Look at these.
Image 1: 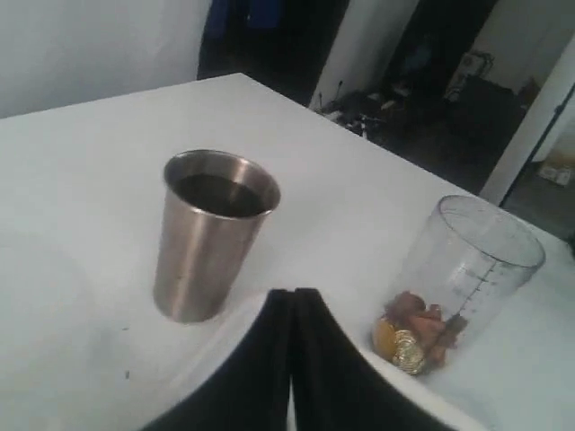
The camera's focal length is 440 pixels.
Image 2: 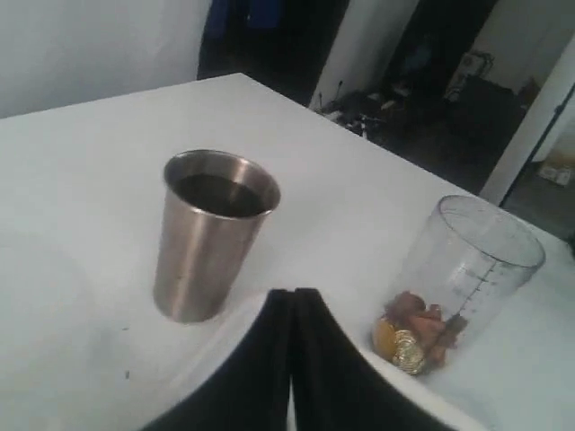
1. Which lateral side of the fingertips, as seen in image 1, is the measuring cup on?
right
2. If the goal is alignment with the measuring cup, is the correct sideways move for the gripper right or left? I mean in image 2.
right
